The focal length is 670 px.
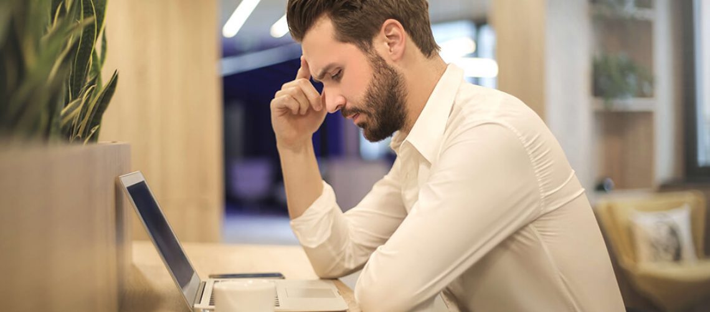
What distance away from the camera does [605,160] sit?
452 centimetres

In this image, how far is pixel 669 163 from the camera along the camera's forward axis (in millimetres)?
4359

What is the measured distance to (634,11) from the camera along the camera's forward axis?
439 cm

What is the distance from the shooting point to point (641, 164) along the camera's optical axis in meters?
4.46

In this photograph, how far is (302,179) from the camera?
5.10 ft

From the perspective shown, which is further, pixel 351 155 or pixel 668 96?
pixel 351 155

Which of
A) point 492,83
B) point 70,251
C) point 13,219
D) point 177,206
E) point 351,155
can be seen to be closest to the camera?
point 13,219

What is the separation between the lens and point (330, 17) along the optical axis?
1.44m

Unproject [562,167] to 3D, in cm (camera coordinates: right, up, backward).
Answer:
(39, -2, -126)

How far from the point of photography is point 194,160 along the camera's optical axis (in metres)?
4.17

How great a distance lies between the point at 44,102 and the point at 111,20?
3.59 metres

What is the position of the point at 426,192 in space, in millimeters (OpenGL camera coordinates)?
(124, -63, -1157)

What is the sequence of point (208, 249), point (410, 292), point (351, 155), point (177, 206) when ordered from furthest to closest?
1. point (351, 155)
2. point (177, 206)
3. point (208, 249)
4. point (410, 292)

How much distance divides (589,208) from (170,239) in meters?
0.81

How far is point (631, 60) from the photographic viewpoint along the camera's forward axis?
436 cm

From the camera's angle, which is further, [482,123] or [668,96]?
[668,96]

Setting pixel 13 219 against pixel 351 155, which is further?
pixel 351 155

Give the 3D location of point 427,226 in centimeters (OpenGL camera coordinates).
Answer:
(12, -12, -111)

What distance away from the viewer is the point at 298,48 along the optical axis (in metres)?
9.49

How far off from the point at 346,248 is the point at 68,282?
3.04 ft

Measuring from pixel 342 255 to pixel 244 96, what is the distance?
29.5ft

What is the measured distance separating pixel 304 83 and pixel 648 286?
113 inches

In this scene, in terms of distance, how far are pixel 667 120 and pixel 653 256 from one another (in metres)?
1.06
